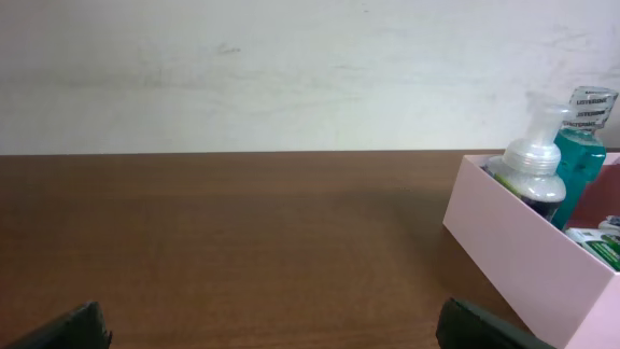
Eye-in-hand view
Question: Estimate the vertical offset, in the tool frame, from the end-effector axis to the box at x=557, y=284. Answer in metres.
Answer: down 0.111

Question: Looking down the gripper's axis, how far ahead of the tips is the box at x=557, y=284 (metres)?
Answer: 0.142

